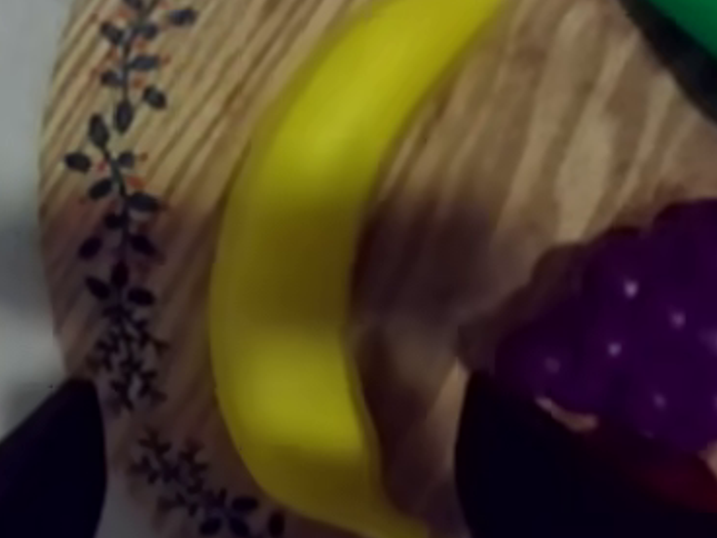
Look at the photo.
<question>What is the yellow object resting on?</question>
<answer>A wooden board</answer>
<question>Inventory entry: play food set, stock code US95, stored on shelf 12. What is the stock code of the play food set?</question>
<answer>The stock code is US95.</answer>
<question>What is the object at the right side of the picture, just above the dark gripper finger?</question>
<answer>It is a bumpy purple bunch that looks like toy grapes.</answer>
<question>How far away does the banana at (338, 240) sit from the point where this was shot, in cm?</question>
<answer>17.8</answer>
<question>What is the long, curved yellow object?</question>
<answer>It is a banana, probably a toy one.</answer>
